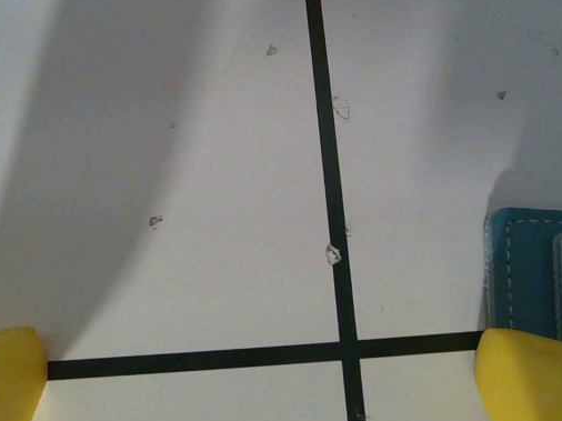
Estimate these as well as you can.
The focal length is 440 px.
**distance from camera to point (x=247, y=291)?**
9.9 cm

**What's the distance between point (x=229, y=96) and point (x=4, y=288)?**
6.8 cm

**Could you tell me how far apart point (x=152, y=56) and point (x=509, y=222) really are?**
9.4 cm

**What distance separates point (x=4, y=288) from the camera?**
9.5 cm

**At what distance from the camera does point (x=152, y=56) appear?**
10.6 cm

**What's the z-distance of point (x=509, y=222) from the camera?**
10.5 cm

